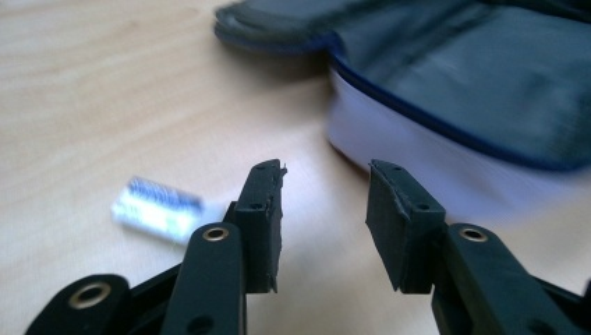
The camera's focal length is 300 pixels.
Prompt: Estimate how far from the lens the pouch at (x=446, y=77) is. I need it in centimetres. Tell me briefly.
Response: Looks like 18.2 centimeters.

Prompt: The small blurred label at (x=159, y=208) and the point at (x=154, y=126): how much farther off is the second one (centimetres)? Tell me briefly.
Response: by 3.7 centimeters

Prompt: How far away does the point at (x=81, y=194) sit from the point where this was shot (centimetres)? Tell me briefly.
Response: Close to 13.5 centimeters.

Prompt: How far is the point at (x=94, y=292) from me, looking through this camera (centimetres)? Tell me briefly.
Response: 5.5 centimeters, roughly.

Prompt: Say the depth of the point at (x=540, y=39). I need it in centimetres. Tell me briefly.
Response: 20.6 centimeters.

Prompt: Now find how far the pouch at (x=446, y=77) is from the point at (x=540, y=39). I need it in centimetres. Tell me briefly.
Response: Close to 8.7 centimeters.

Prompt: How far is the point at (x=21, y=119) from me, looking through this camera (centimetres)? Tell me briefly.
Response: Close to 15.6 centimeters.

